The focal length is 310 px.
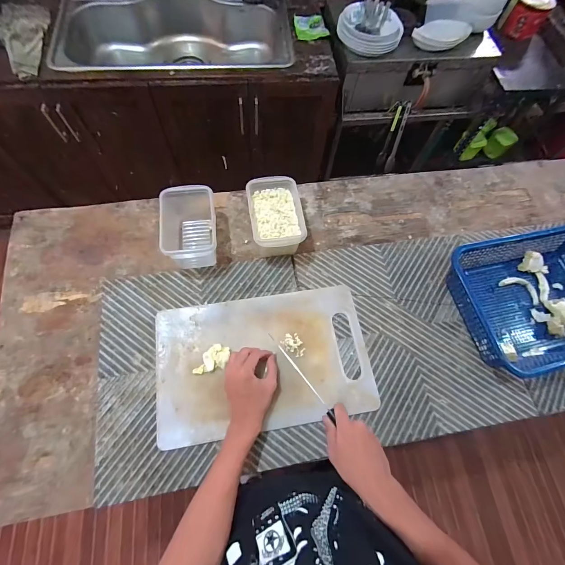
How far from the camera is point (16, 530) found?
1.172m

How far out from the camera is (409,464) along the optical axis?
1.359 meters

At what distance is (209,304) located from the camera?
62.4cm

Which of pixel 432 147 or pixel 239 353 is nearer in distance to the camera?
pixel 239 353

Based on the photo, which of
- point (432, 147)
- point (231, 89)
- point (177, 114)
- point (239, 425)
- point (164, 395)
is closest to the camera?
point (239, 425)

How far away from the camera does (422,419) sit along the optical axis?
0.561 m

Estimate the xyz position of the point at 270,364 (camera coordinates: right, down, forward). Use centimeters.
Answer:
(-2.3, 15.1, 56.3)

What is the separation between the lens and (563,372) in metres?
0.602

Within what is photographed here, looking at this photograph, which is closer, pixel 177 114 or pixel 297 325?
pixel 297 325

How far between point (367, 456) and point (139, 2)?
66.57 inches

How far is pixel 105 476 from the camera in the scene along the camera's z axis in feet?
1.657

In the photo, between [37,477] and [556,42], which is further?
[556,42]

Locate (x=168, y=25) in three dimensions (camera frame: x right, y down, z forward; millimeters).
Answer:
(-475, -1070, 1278)

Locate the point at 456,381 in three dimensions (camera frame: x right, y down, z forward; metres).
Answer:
(0.338, 0.192, 0.594)

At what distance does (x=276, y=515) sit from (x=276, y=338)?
0.276m

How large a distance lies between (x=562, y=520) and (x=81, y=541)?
6.571 feet

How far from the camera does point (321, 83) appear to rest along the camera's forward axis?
1092mm

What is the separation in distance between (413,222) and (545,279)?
301 millimetres

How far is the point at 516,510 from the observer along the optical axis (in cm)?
133.9

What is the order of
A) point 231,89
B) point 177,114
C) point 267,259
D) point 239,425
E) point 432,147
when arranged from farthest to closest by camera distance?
point 432,147, point 177,114, point 231,89, point 267,259, point 239,425

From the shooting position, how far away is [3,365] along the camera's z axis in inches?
22.41

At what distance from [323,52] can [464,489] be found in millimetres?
1841

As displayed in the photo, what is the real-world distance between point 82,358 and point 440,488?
1485 mm
